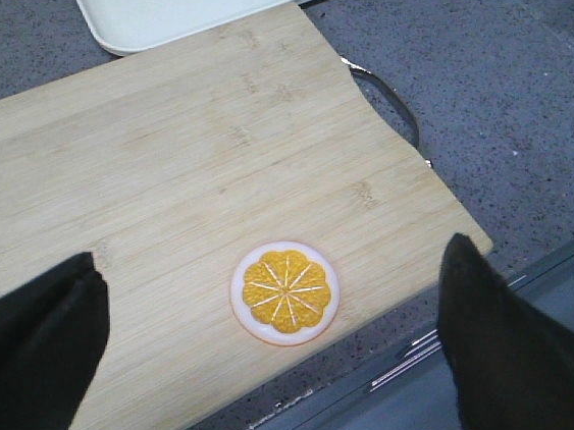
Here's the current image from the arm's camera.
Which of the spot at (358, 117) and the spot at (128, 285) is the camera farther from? spot at (358, 117)
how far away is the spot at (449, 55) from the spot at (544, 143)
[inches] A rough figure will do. 4
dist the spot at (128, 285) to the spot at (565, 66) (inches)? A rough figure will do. 14
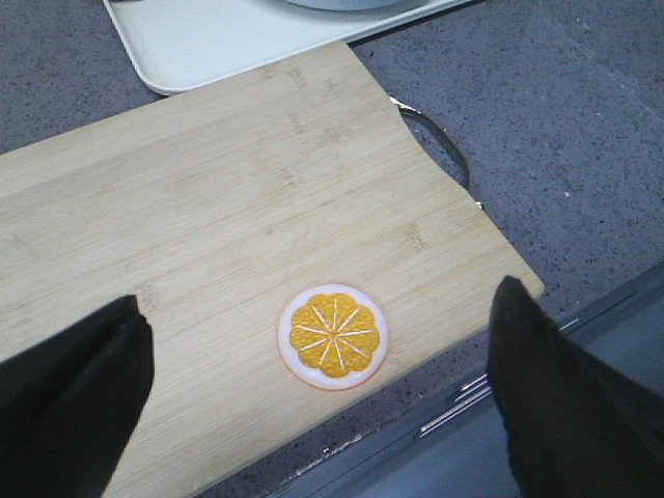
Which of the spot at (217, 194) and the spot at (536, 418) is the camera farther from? spot at (217, 194)
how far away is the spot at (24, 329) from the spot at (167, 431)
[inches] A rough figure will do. 4
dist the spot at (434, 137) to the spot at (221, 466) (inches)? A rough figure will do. 10
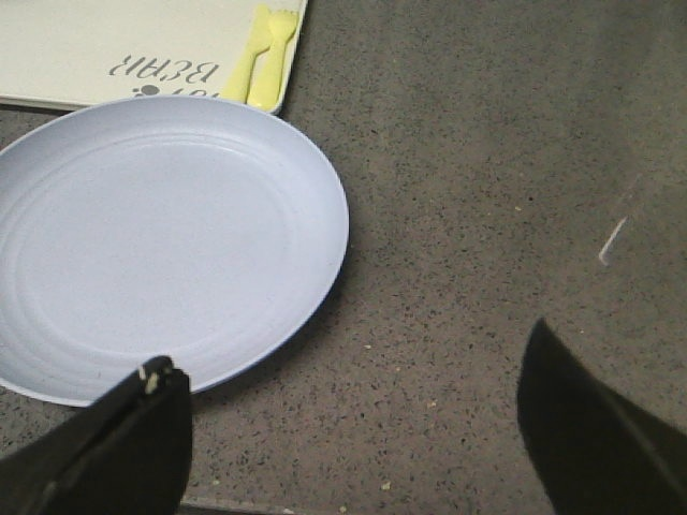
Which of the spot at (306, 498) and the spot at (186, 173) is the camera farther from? spot at (186, 173)
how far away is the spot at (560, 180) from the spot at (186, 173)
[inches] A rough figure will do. 10
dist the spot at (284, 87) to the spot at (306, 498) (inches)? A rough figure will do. 12
